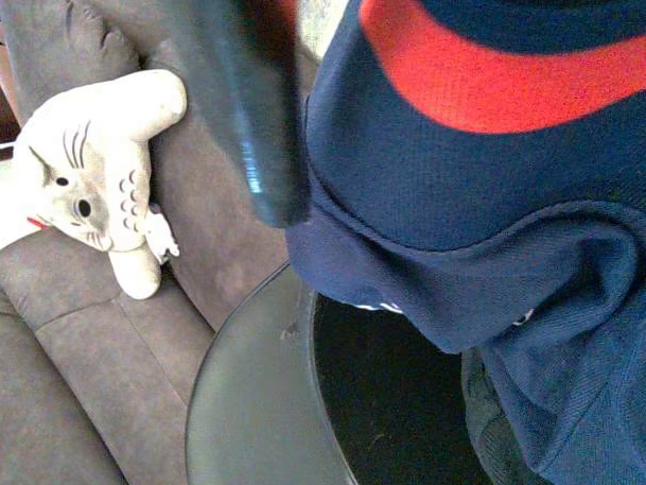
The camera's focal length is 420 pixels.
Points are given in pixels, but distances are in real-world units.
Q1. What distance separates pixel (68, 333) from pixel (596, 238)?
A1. about 98.7 cm

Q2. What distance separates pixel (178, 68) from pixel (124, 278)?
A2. about 43.3 cm

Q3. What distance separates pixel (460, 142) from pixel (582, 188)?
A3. about 2.5 cm

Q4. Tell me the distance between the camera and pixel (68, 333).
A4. about 86.1 cm

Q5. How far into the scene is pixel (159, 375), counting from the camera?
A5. about 82.4 cm

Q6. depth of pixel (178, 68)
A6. about 68.4 cm

